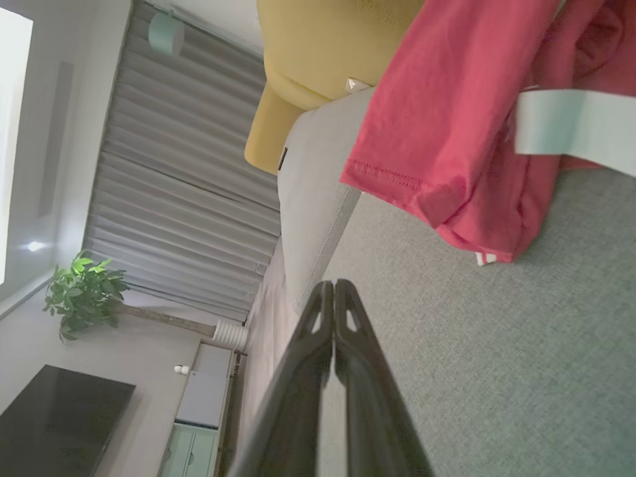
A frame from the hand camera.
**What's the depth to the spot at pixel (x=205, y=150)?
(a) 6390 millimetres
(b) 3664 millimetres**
b

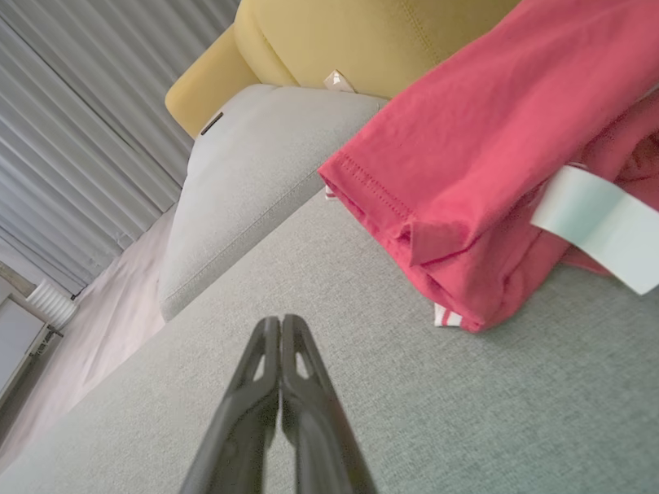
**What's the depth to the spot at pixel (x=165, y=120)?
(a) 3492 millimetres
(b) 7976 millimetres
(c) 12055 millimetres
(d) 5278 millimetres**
a

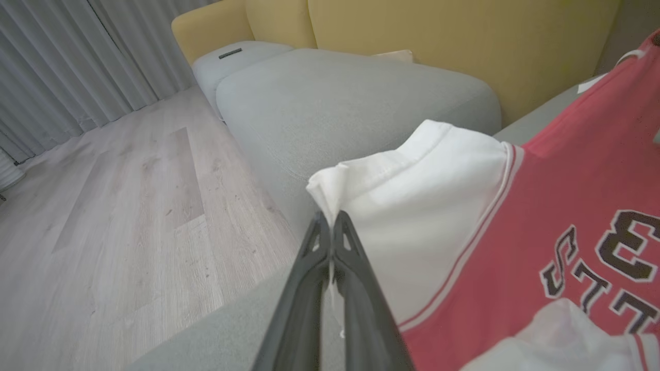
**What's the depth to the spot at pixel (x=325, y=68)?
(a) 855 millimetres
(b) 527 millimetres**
a

